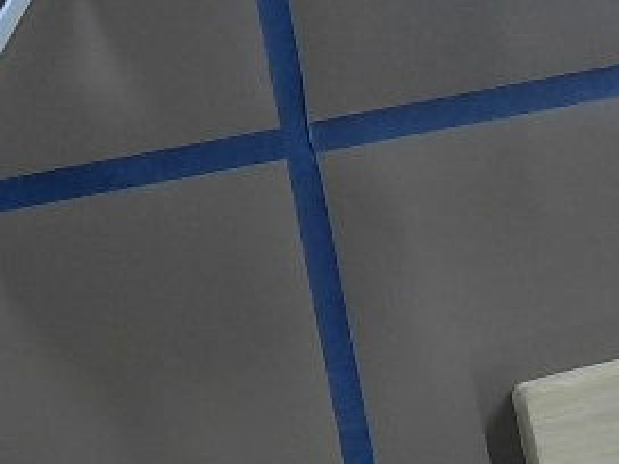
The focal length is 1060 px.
1. Estimate depth: pixel (356, 330). Give it in m. Answer in a sentence.
That's 0.34 meters.
2. How far is pixel (360, 146) from where the picture was taken? Give it in m. Tell me briefly.
Depth: 0.34 meters.
3. Please tell me the depth of pixel (26, 10) as seen from the camera. Give it in m. Answer in a sentence.
That's 0.35 meters.
4. Find the distance between pixel (208, 442) and the camera. Give it in m. Answer in a sentence.
I'd say 0.34 meters.
5. How far into the scene is pixel (417, 376), counting from the camera? Give it in m. Tell me briefly.
Close to 0.34 meters.
